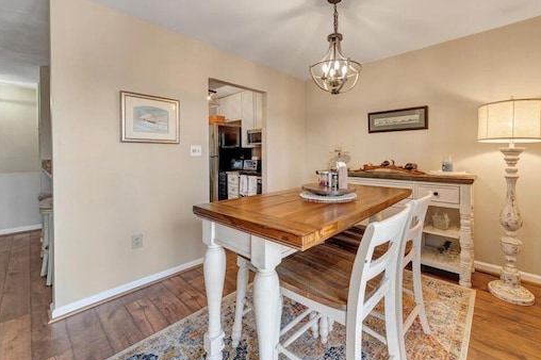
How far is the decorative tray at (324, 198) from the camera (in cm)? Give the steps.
Endpoints: (299, 196), (356, 198)
Physical size ≈ 33.0 cm
Size in pixels = sqrt((356 - 299)^2 + (198 - 196)^2) = 57 px
Focal length ≈ 250 px
Depth = focal length * physical size / size in pixels = 250 * 33.0 / 57 = 144.7 cm
